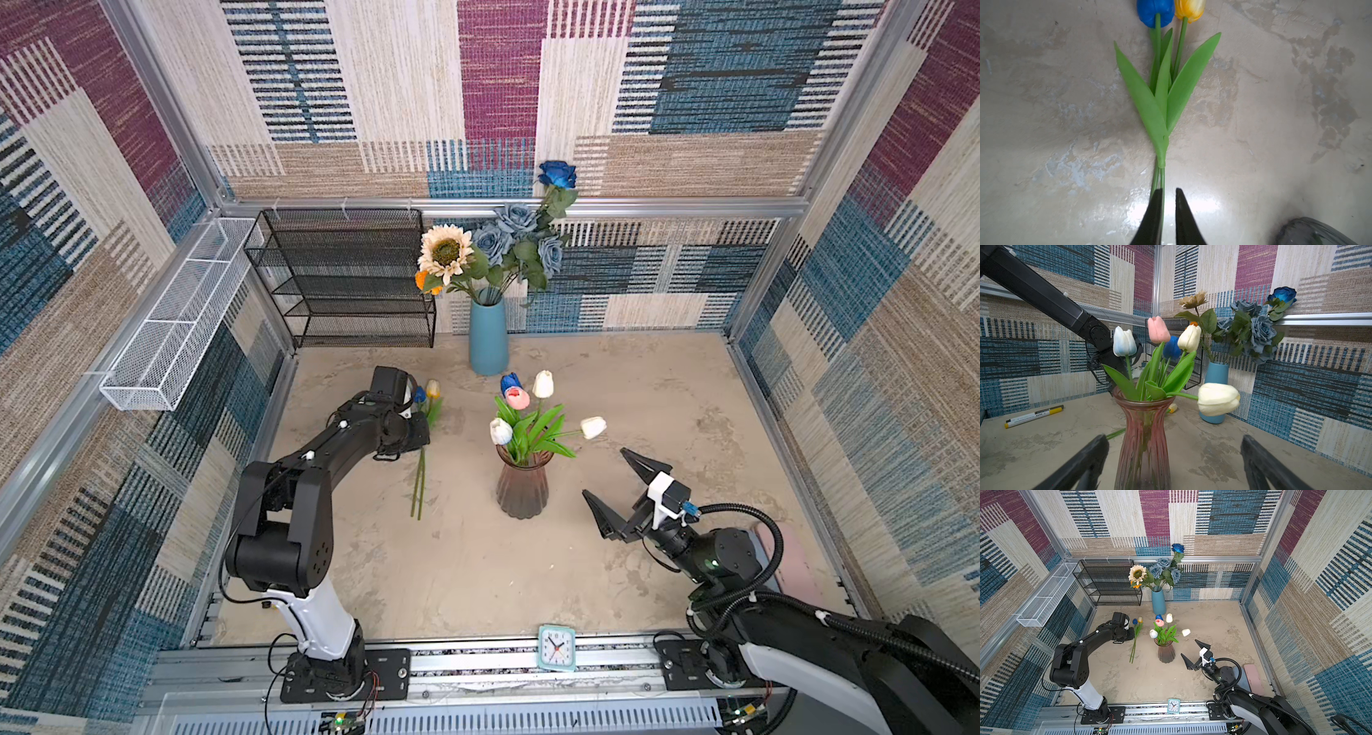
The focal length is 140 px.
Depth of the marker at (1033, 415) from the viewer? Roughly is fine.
47 centimeters.
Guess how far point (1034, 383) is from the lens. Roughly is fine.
58 centimeters.
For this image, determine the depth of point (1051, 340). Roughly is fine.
59 centimeters.
